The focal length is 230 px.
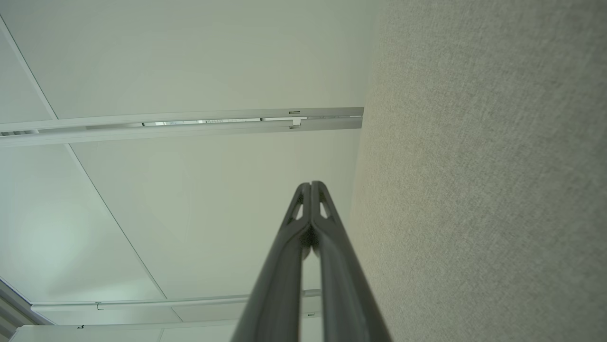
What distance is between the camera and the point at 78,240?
919 mm

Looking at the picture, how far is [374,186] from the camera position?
0.350m

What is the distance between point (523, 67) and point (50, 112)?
1.076 meters

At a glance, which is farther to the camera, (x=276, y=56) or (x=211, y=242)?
(x=211, y=242)

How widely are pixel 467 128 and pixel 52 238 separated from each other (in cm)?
139.2

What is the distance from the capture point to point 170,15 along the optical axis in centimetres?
59.1

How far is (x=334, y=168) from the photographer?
0.863 metres

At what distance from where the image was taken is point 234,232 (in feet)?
3.166

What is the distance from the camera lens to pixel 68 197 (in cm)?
82.0

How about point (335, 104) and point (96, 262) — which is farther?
point (96, 262)

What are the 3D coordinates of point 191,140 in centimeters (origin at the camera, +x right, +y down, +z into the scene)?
(-36.2, -9.3, 75.8)

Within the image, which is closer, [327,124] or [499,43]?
[499,43]

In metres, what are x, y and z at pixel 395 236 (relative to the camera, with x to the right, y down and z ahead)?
(0.113, 0.082, 0.287)

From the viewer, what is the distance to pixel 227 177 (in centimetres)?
83.5

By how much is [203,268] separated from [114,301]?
1.774 ft

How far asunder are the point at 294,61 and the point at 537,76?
633mm

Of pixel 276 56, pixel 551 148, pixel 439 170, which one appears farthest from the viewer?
pixel 276 56

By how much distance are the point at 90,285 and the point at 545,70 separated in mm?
1583

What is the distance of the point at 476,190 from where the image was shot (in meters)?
0.162

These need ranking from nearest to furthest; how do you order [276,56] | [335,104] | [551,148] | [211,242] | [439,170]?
[551,148], [439,170], [276,56], [335,104], [211,242]

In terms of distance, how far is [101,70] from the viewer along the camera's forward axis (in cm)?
64.3

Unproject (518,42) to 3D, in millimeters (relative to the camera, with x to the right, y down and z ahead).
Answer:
(121, -71, 127)

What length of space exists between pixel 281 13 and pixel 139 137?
565mm
